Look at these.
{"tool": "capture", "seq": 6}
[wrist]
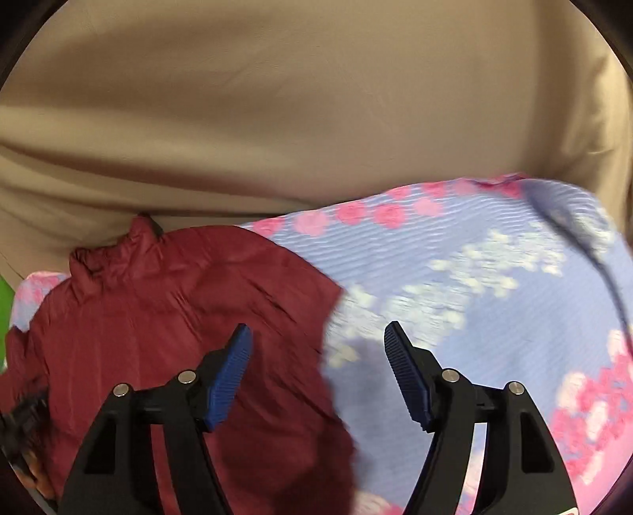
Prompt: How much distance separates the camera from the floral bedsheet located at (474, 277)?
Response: about 6.3 inches

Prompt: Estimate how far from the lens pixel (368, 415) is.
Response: about 4.9 inches

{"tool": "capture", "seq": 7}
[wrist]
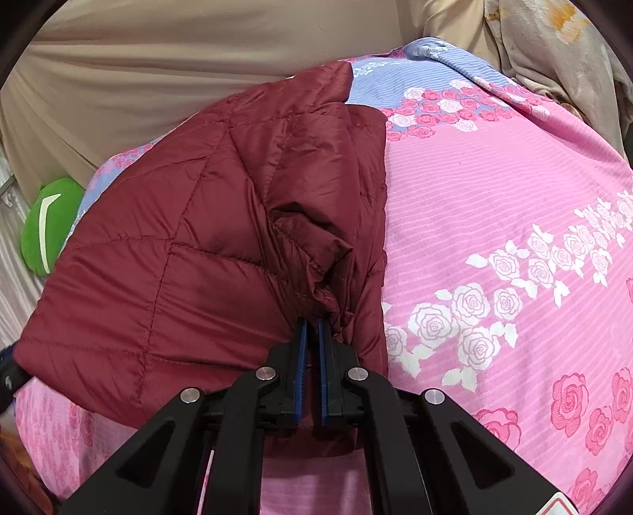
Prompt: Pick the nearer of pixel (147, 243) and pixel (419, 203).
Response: pixel (147, 243)

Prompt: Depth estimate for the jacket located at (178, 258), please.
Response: about 4.4 inches

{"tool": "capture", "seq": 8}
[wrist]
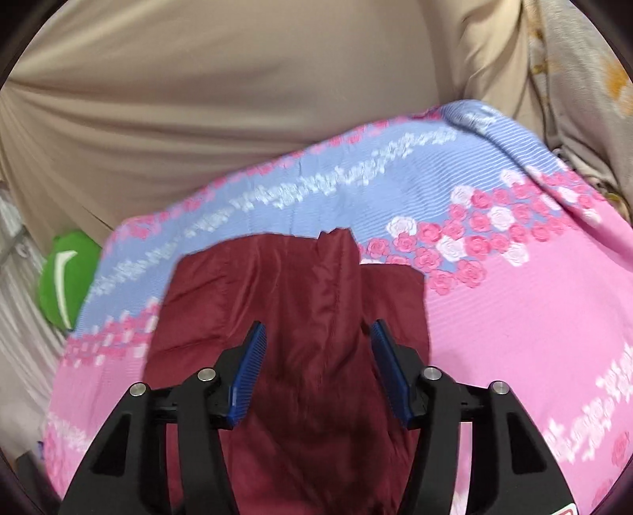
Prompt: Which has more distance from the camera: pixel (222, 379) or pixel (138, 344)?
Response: pixel (138, 344)

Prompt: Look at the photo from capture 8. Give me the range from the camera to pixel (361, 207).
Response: about 13.7 inches

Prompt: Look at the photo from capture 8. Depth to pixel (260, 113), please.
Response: about 15.5 inches

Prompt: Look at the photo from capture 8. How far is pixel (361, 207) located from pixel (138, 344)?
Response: about 18.4 inches

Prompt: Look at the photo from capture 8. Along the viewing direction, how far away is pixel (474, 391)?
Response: about 2.7 inches

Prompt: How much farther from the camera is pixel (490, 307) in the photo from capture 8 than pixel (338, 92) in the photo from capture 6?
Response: 1.6 inches

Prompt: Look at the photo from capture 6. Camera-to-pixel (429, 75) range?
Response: about 6.0 inches

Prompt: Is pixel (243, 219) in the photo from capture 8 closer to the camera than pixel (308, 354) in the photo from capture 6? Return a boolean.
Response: false

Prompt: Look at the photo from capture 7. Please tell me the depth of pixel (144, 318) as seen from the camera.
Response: about 3.9 inches

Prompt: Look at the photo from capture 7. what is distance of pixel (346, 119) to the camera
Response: about 5.1 inches

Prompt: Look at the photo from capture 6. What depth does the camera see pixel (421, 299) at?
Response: about 6.5 inches

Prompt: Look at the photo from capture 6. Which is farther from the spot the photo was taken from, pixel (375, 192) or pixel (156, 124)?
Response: pixel (375, 192)

